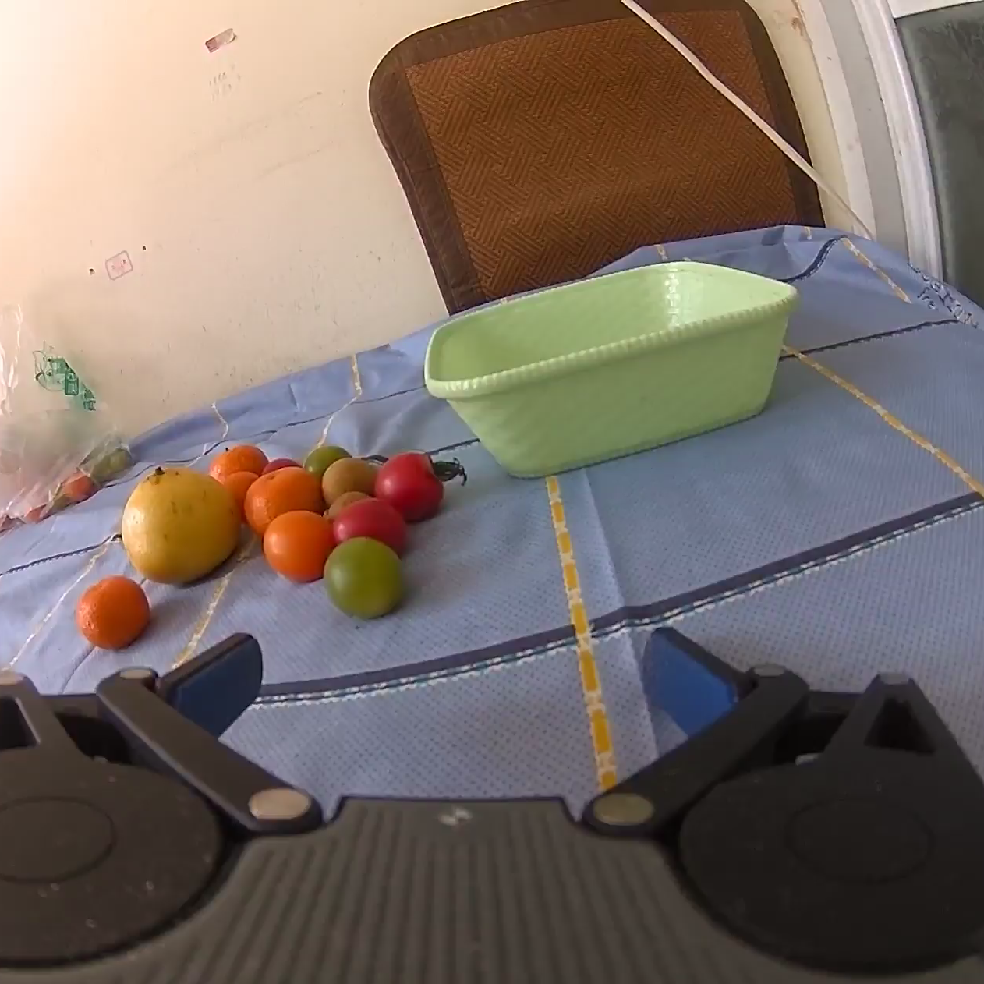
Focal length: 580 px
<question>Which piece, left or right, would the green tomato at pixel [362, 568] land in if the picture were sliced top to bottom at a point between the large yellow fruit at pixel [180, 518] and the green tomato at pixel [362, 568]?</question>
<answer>right</answer>
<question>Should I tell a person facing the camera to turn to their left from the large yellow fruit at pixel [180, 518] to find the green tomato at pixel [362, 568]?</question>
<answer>yes</answer>
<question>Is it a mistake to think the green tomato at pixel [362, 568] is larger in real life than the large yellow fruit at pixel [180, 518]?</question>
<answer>yes</answer>
